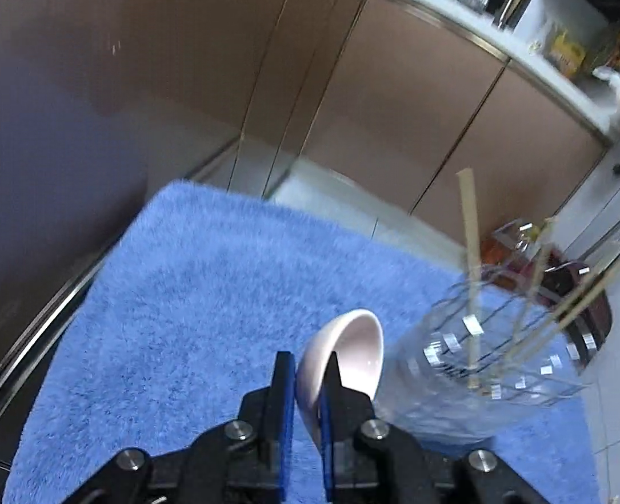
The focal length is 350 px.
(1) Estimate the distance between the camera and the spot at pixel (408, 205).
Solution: 1.200 m.
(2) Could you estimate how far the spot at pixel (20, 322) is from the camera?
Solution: 0.210 m.
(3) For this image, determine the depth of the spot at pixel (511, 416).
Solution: 0.207 m.
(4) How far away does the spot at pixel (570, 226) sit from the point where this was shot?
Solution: 0.918 m.
